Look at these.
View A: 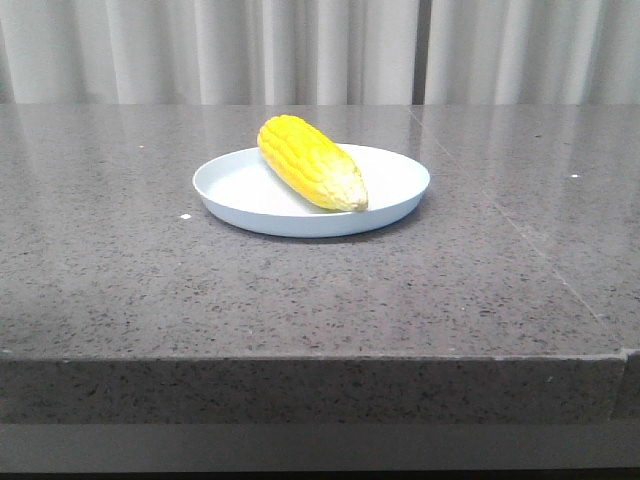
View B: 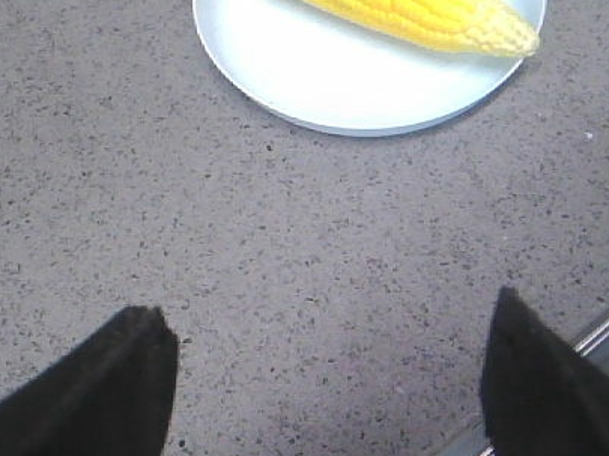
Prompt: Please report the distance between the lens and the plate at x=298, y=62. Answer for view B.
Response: About 15.0 inches.

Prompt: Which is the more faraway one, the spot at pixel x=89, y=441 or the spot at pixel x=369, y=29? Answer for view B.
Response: The spot at pixel x=369, y=29.

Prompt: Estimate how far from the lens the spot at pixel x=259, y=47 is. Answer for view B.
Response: About 15.2 inches.

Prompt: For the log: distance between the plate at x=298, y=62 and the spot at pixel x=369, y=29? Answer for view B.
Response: About 1.7 inches.

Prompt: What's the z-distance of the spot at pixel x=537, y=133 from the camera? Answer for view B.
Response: About 13.9 inches.

